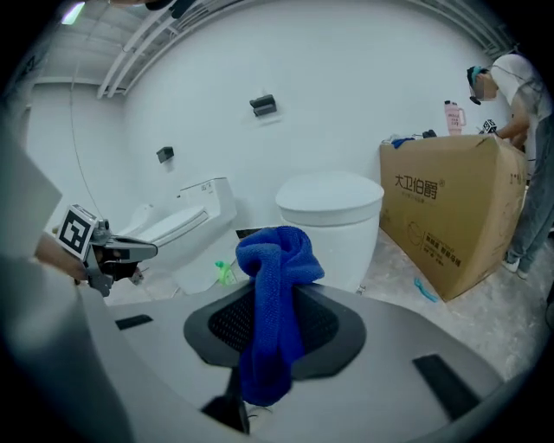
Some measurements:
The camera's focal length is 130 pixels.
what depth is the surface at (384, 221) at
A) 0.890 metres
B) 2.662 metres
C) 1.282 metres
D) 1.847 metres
A
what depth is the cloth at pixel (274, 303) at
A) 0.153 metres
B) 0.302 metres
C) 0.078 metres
C
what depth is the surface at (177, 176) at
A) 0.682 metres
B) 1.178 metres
B
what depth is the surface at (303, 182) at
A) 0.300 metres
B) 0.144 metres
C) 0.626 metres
C
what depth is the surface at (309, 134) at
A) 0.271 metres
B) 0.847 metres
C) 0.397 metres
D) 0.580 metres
B
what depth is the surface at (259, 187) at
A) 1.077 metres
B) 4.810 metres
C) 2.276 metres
A
